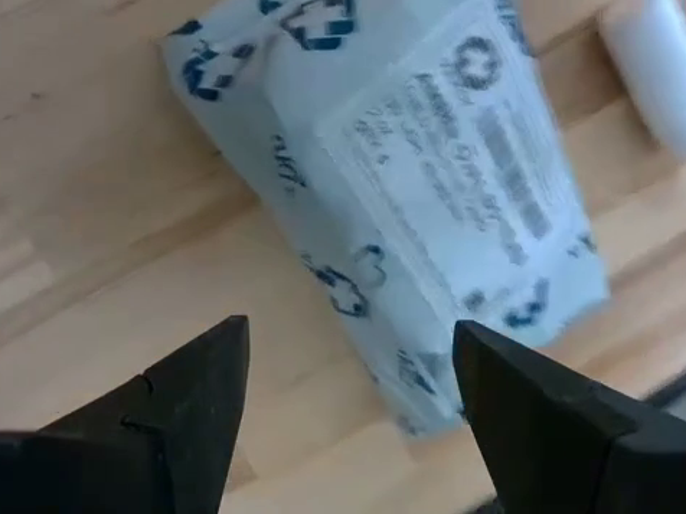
Measured in 3D, the distance from the spot at pixel (287, 228) to the spot at pixel (265, 339) is 0.066 m.
From the lens, the spot at pixel (569, 432) is about 0.067 m away.
By my estimate, the spot at pixel (287, 228) is 0.154 m from the camera.
Comparing the spot at pixel (265, 339) and the spot at pixel (672, 173), the more distant object is the spot at pixel (672, 173).
